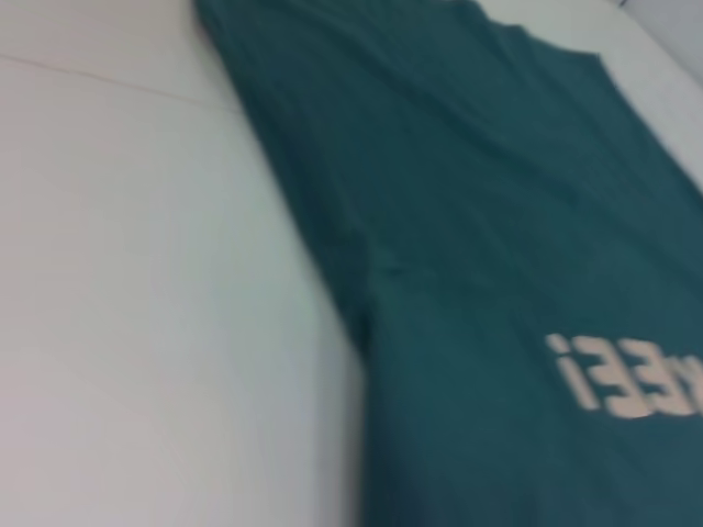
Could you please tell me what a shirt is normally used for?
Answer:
Wearing on the upper body
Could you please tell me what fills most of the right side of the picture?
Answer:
It is a piece of dark teal fabric that looks like a garment, possibly a shirt.
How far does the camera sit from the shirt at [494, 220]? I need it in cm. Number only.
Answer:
45.7
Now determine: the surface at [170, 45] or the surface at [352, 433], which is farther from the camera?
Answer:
surface at [170, 45]
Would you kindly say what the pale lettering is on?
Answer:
The pale lettering is on the dark teal fabric.
